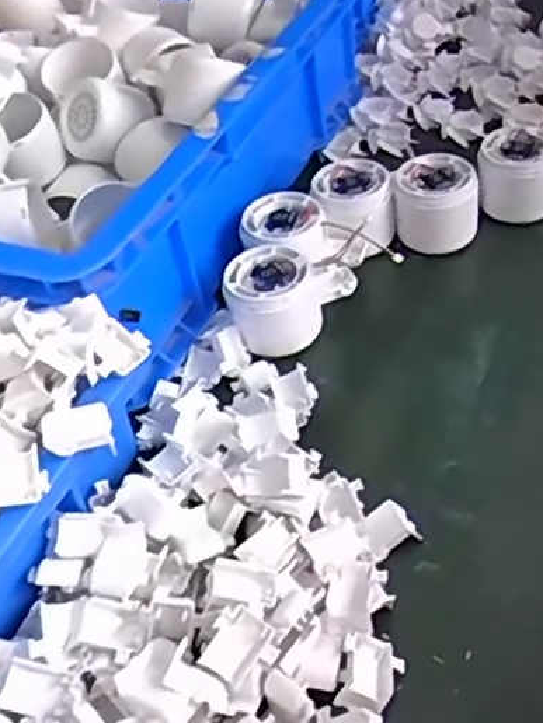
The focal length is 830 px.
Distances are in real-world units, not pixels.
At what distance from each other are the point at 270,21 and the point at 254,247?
0.23m

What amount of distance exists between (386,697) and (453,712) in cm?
3.0

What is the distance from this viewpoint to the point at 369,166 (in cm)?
58.9

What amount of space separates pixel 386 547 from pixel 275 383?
0.407ft

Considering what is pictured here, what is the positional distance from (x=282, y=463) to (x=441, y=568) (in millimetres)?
95

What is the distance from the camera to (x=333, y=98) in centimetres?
71.3

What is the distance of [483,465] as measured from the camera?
45.0 cm

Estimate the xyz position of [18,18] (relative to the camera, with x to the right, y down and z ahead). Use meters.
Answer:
(-0.205, -0.281, 0.694)

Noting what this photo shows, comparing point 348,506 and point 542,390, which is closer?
point 348,506

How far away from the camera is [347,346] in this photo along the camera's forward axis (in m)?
0.54

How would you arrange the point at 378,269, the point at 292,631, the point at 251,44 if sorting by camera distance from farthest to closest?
the point at 251,44
the point at 378,269
the point at 292,631

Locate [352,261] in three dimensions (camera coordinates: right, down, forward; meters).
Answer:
(0.056, -0.069, 0.566)

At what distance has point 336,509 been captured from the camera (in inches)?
16.56

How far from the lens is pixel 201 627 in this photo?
0.38 m

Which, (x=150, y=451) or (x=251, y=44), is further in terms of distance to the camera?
(x=251, y=44)

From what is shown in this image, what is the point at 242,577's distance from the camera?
38.6 centimetres

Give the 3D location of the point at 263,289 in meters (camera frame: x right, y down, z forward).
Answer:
(-0.005, -0.045, 0.516)

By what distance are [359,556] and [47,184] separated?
37.0 centimetres

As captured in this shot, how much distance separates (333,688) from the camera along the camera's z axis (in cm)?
37.3

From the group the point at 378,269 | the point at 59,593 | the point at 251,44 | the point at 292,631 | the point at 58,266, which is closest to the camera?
the point at 292,631

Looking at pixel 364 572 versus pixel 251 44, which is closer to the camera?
pixel 364 572

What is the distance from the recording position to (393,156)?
0.69m

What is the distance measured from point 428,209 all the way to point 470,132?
0.545 ft
